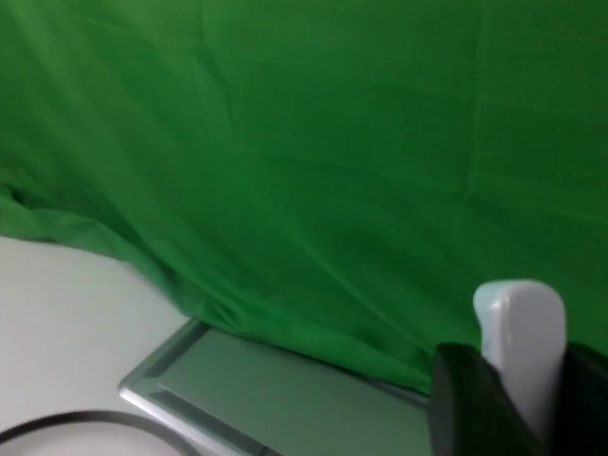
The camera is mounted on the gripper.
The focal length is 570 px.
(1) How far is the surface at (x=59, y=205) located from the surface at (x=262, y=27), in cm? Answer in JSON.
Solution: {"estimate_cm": 32.8}
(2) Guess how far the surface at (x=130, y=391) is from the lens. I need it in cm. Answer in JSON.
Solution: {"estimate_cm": 41.4}
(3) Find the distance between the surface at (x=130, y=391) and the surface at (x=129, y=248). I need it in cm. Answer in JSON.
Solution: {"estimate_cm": 15.9}
